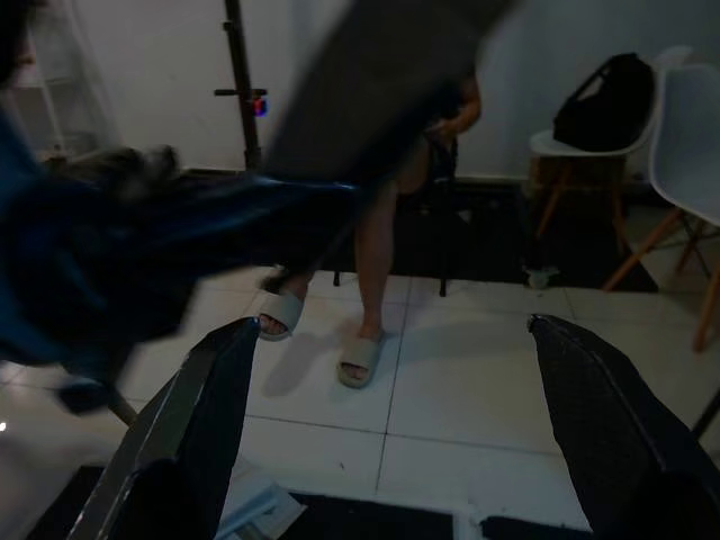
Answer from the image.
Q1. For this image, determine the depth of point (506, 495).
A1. 92.0 centimetres

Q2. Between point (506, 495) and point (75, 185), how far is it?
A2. 100.5 centimetres

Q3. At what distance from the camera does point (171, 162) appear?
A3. 16.5 centimetres

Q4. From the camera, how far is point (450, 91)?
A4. 15.9 centimetres

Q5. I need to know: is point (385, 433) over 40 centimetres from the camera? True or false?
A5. true

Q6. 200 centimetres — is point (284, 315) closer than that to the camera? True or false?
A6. true

